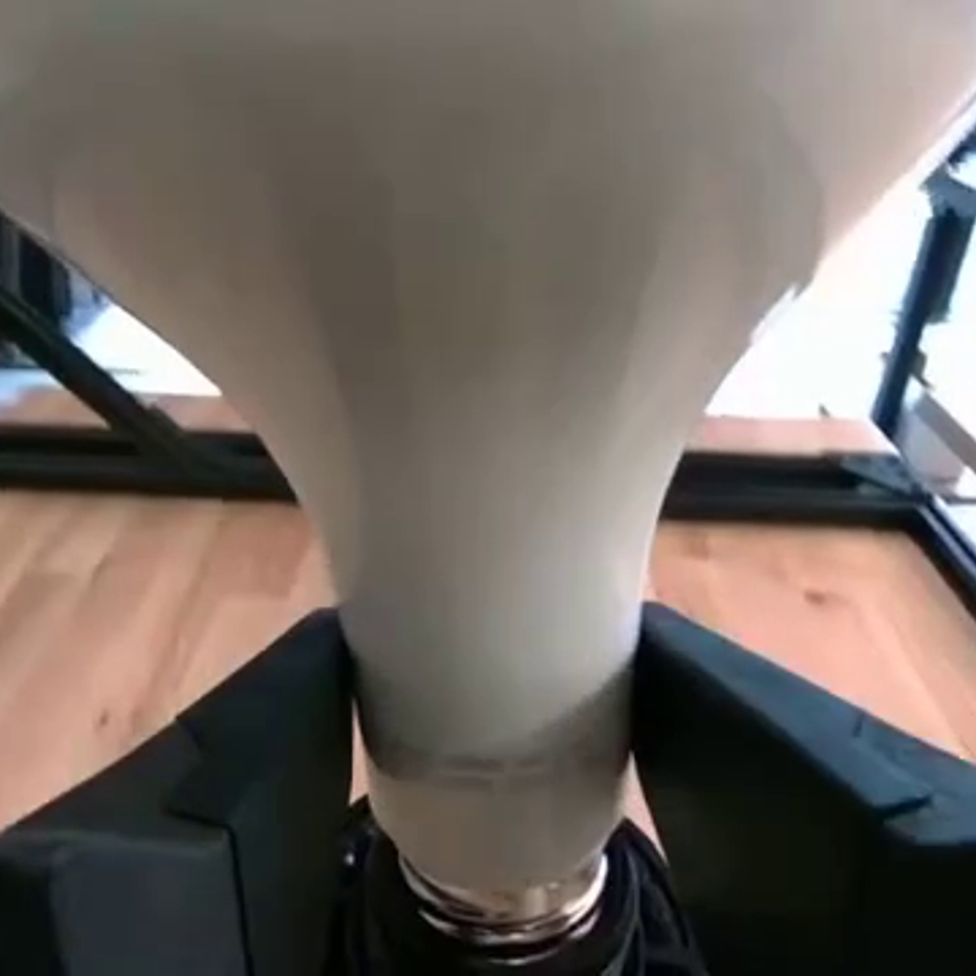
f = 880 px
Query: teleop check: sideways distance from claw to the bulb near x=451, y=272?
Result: Around 8 millimeters to the left.
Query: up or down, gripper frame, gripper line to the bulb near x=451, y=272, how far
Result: Estimate: 48 millimeters up.
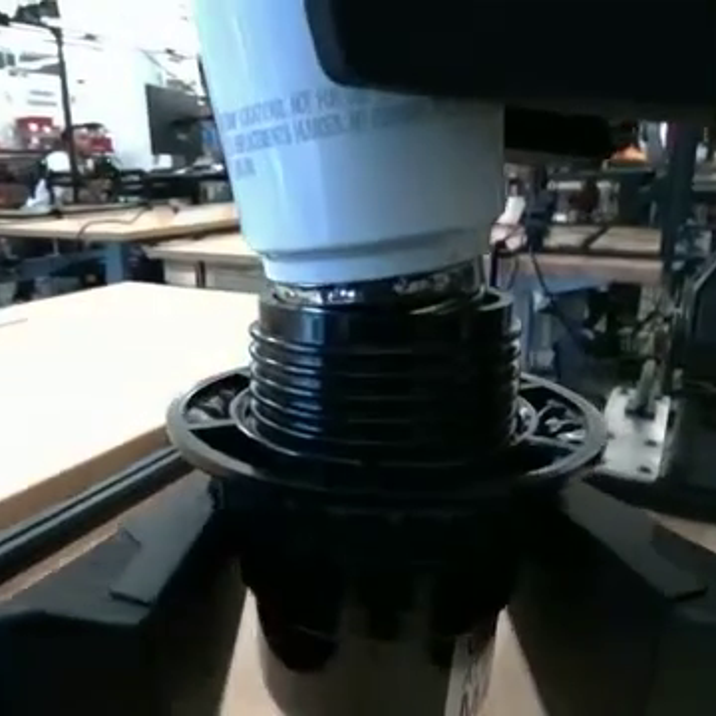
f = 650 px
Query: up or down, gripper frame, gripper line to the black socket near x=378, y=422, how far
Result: Estimate: 23 millimeters up.
